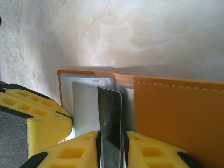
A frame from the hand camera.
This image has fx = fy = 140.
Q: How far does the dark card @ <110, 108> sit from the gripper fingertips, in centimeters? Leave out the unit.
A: 2.0
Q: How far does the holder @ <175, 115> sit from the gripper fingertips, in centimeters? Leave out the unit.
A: 4.6
